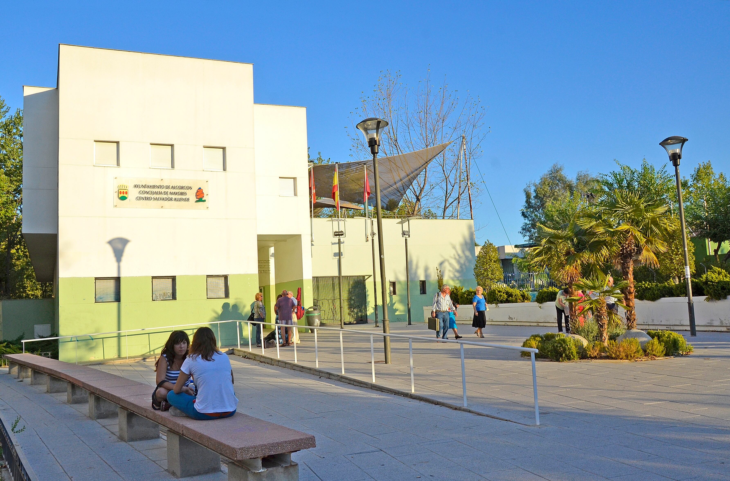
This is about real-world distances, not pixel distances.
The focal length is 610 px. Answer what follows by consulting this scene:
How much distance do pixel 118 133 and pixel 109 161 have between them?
0.93 m

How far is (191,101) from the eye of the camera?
1994cm

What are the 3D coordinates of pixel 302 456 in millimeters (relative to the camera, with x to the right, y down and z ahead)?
(-653, 2264, 6395)

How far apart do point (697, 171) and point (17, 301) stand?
46.3 m

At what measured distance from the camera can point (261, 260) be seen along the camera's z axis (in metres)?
28.2

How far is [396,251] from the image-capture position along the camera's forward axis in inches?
1281

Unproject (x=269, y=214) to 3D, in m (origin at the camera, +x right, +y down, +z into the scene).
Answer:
(-3.46, -0.93, 21.97)

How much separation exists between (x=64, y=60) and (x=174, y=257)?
6.79 m

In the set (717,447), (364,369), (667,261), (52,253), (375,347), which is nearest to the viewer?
(717,447)

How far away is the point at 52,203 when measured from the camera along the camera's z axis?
62.9 feet

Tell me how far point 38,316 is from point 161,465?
838 inches

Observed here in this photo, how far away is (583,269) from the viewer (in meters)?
14.6

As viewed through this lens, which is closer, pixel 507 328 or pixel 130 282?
pixel 130 282

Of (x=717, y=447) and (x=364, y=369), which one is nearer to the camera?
(x=717, y=447)

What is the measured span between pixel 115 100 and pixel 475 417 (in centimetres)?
1583

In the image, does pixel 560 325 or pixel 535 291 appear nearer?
pixel 560 325

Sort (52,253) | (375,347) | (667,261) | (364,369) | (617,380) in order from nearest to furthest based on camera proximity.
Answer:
1. (617,380)
2. (364,369)
3. (375,347)
4. (52,253)
5. (667,261)

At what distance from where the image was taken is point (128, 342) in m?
18.6

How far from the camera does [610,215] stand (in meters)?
14.3

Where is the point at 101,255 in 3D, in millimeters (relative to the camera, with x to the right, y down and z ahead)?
(-7978, 442, 18422)

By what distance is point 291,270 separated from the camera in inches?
940

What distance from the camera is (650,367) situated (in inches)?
450

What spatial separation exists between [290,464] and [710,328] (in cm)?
1778
